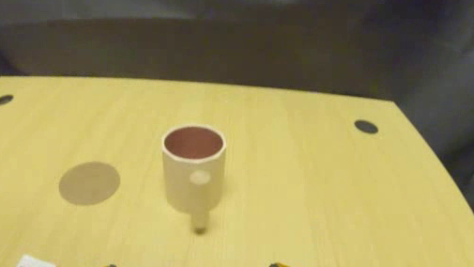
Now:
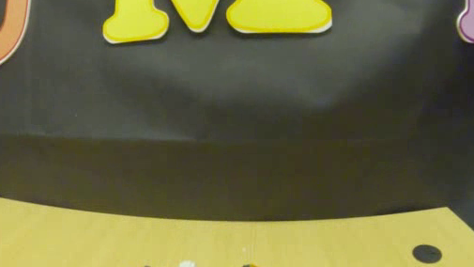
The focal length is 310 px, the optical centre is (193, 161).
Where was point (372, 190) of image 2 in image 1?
[323, 70]
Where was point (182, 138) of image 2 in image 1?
[185, 21]
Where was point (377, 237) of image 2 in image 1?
[328, 108]
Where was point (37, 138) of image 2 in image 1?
[70, 23]
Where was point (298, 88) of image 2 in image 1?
out of view
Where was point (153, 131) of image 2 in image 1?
[164, 15]
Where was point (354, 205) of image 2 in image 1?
[309, 80]
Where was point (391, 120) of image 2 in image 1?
[339, 21]
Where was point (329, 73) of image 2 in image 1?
out of view
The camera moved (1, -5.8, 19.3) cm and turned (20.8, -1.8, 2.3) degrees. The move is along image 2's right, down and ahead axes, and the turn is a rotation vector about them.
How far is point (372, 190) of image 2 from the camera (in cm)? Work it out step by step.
Same point in image 1: (323, 70)
Lens distortion: too large to triangulate
Depth ≈ 42.4 cm
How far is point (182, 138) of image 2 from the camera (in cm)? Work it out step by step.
Same point in image 1: (185, 21)
Lens distortion: too large to triangulate
Depth ≈ 43.7 cm
